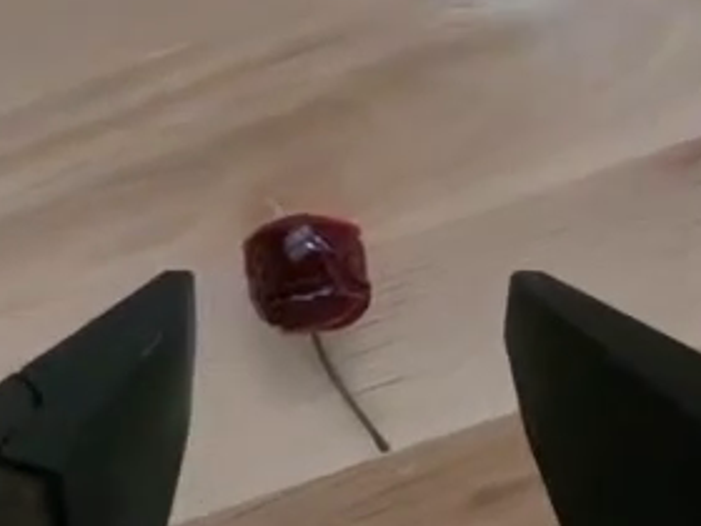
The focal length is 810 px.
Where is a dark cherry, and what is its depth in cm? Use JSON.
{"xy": [306, 271], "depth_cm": 12.7}
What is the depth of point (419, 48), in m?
0.133
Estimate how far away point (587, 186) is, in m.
0.144
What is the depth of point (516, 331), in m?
0.104
